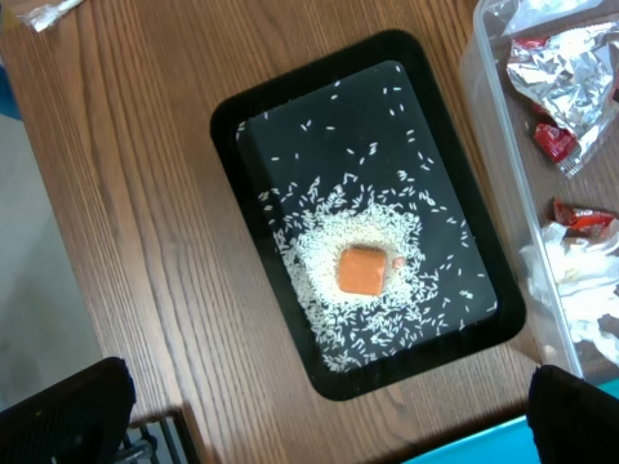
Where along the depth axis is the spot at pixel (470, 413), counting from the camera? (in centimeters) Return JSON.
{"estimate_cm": 37.3}
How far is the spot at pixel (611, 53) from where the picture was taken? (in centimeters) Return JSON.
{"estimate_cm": 32.4}
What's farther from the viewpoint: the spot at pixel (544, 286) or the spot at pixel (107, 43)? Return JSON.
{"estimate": "spot at pixel (107, 43)"}
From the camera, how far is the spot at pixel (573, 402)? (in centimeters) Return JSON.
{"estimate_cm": 7.6}
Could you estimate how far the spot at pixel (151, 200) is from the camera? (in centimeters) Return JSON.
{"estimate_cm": 40.4}
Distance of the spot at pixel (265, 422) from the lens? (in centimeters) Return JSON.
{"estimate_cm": 39.8}
